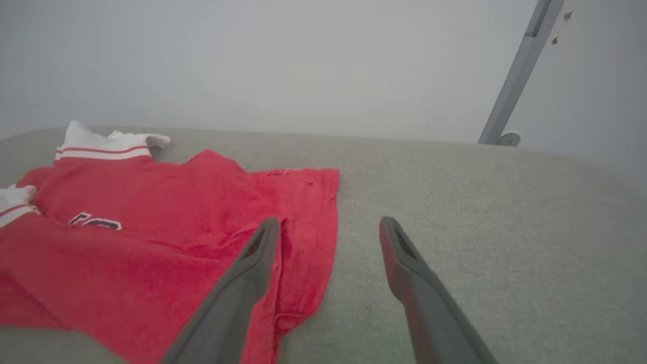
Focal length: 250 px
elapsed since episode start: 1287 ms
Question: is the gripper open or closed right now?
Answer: The gripper is open, with a clear gap between its two fingers.

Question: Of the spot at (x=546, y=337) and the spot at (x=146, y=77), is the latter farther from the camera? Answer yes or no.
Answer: Yes

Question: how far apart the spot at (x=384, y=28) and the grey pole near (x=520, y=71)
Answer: About 282 mm

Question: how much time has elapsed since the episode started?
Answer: 1287 ms

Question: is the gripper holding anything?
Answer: No, there's nothing held between the fingers.

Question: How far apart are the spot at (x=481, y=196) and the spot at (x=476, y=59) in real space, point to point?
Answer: About 326 mm

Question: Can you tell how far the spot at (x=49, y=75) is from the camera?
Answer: About 506 mm

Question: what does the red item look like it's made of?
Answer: soft fabric

